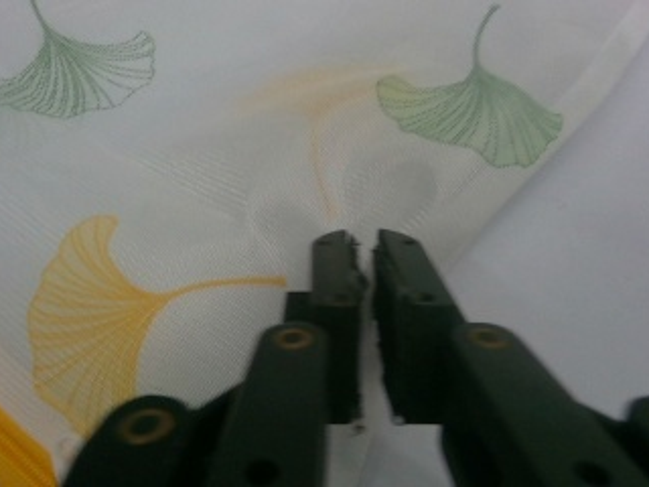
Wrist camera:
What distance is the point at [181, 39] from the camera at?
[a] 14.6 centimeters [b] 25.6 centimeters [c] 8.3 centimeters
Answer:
a
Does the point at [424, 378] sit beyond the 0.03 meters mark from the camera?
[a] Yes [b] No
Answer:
a
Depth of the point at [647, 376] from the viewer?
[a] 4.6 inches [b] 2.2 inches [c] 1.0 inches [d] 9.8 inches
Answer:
a
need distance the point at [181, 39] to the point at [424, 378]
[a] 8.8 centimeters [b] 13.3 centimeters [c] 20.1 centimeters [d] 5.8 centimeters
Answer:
b
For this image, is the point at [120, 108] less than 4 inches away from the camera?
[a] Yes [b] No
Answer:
b
